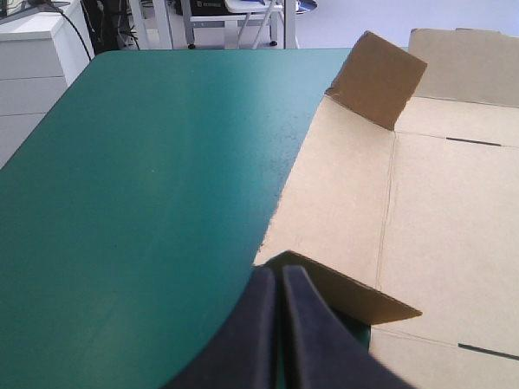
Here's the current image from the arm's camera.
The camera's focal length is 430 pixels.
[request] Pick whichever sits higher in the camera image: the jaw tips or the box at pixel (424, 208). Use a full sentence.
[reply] In the camera image, the box at pixel (424, 208) appears higher than the jaw tips.
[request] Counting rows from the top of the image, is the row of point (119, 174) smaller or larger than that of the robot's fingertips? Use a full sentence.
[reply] The row number is smaller for point (119, 174).
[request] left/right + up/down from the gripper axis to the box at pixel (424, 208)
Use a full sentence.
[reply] Move the gripper 6 inches to the right and 4 inches down.
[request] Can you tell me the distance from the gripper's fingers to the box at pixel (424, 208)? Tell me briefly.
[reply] That's about 13 inches.
